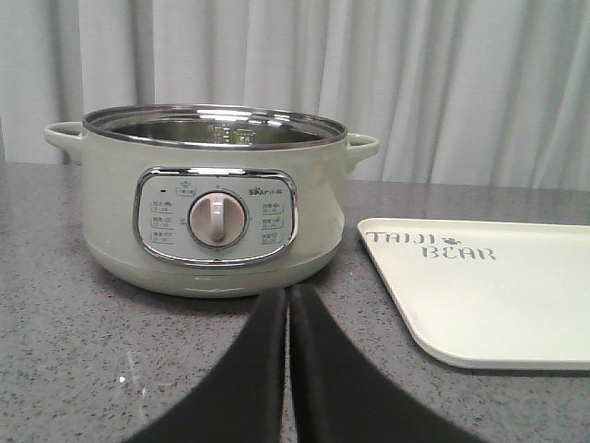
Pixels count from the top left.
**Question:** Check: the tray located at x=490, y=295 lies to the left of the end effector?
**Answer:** nope

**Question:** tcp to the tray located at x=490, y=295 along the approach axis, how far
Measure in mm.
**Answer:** The gripper's remaining advance to be level with the tray located at x=490, y=295 is 244 mm.

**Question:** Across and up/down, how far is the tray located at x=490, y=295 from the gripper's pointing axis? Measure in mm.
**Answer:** Aligning the claw with the tray located at x=490, y=295 in the gripper frame takes 186 mm right and 154 mm down.

